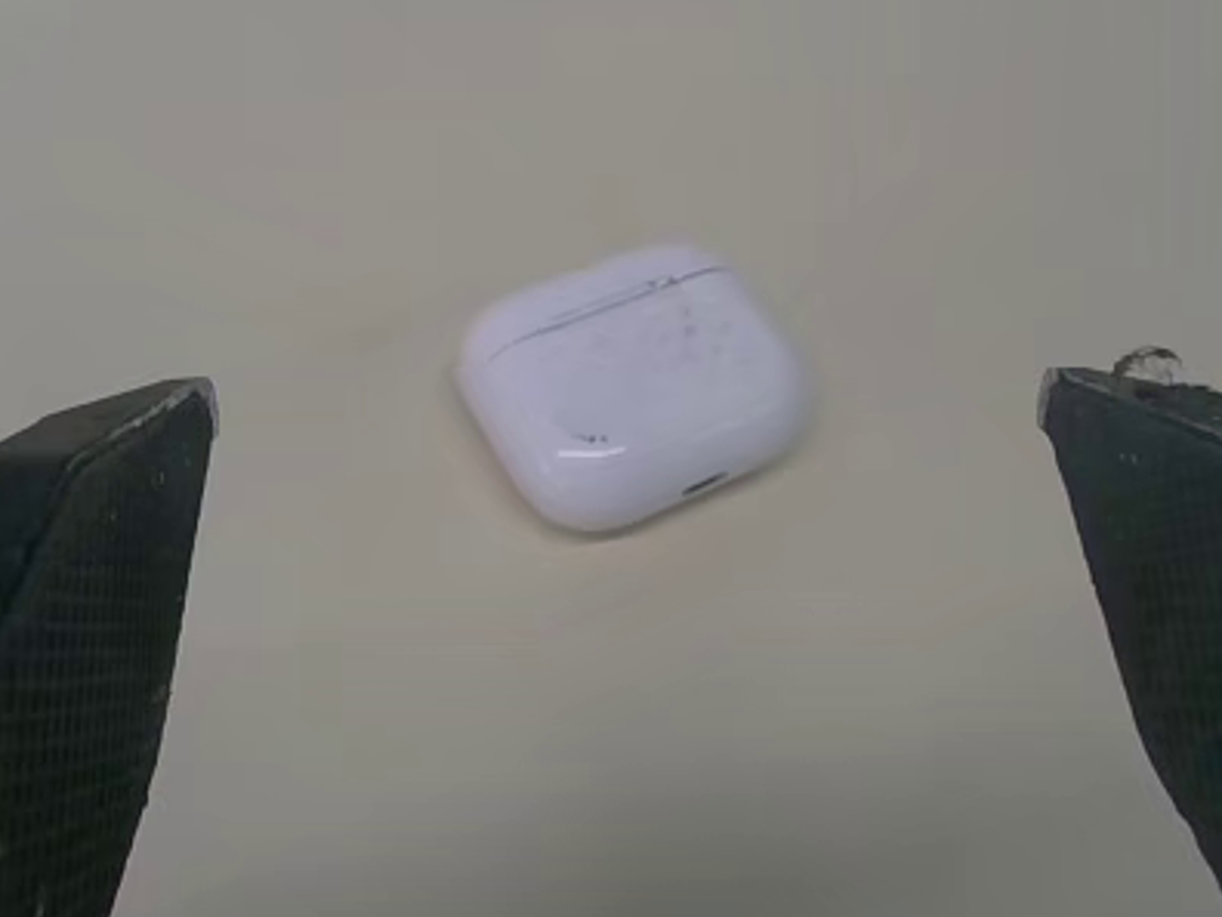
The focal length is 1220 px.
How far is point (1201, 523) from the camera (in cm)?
7.8
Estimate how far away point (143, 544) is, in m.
0.084
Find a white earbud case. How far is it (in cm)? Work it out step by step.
Location: (634, 381)
Endpoints: (492, 445), (769, 323)
Apparent size = sqrt((769 - 492)^2 + (445 - 323)^2) = 303 px
Real size ≈ 5.0 cm
Depth = focal length * real size / apparent size = 1220 * 5.0 / 303 = 20.1 cm
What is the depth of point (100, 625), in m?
0.075
